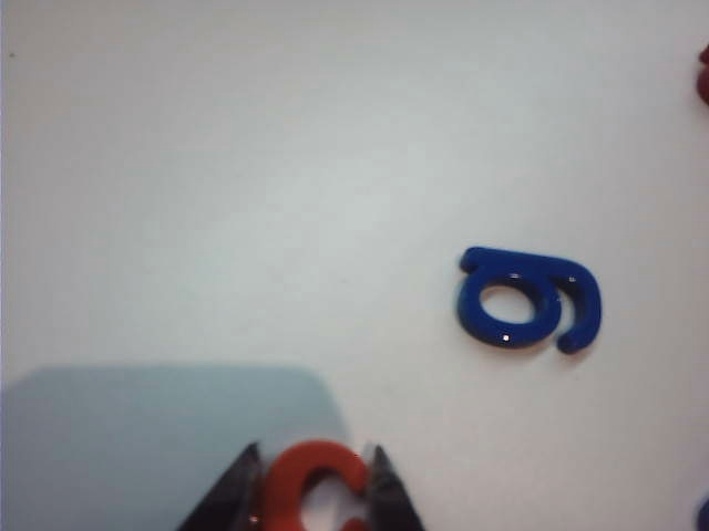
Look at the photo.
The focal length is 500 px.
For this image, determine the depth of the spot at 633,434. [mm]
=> 110 millimeters
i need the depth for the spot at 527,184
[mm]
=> 131 millimeters
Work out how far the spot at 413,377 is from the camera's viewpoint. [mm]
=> 112 millimeters
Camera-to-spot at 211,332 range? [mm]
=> 115 millimeters
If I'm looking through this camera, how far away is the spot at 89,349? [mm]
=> 113 millimeters
